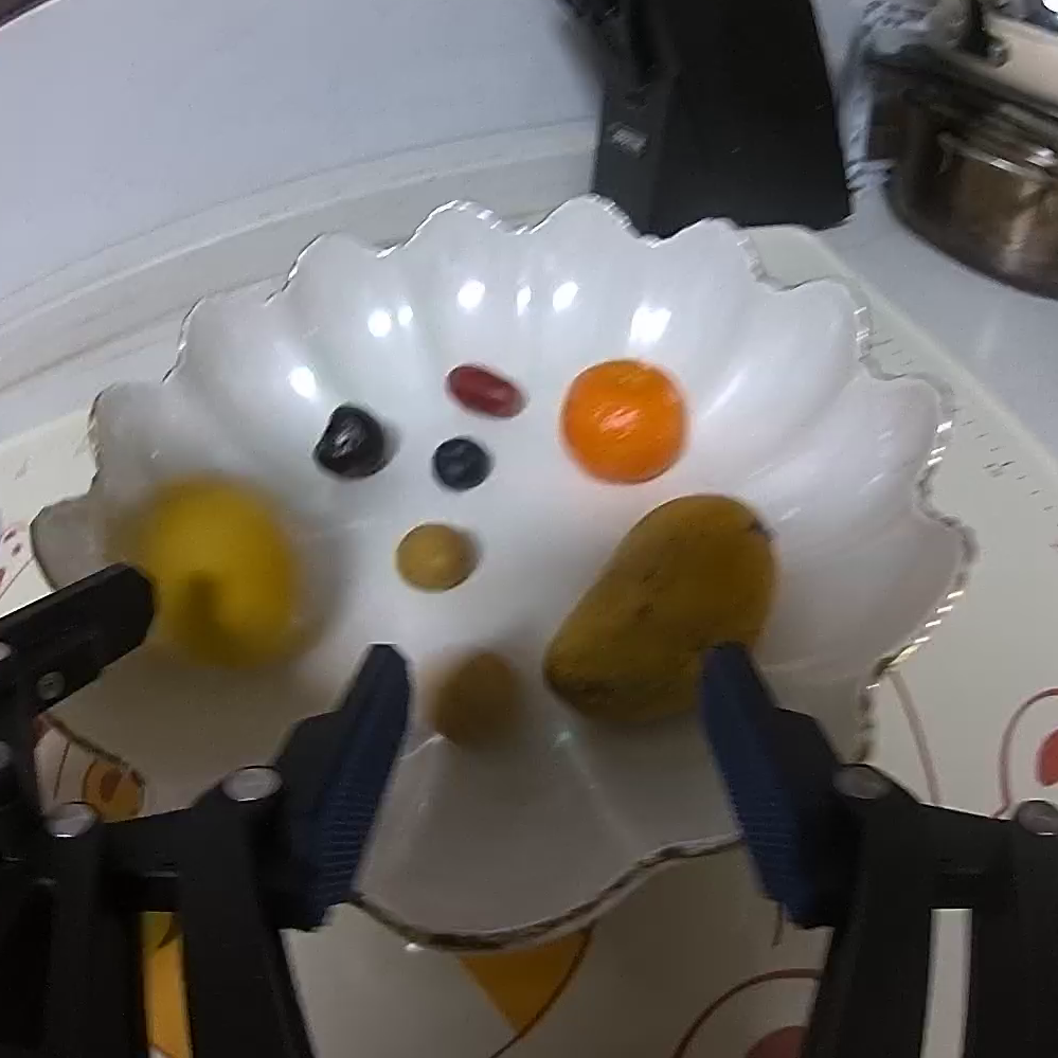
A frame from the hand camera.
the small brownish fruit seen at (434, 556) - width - 0.027 m
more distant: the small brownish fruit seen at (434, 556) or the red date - the red date
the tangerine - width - 0.045 m
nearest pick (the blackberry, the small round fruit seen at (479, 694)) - the small round fruit
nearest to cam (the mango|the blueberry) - the mango
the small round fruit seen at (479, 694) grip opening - 0.026 m
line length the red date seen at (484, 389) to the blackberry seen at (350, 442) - 0.058 m
